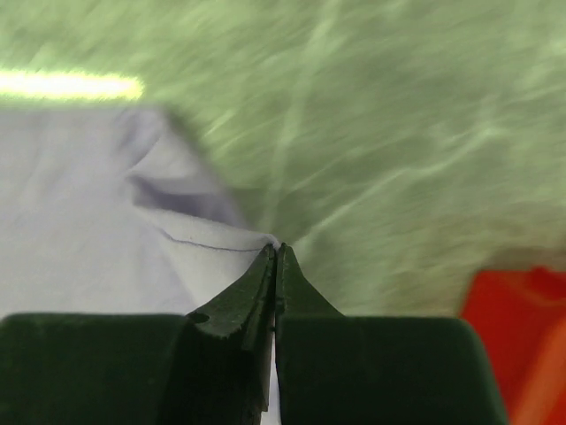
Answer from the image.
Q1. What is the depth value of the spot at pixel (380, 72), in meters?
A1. 0.194 m

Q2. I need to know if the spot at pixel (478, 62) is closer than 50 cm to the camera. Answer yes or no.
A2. yes

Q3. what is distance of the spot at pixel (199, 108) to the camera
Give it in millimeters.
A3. 179 mm

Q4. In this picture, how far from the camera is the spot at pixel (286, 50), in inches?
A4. 7.1 in

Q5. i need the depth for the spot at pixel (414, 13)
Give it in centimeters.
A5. 18.7 cm

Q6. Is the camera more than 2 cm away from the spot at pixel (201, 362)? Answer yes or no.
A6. yes

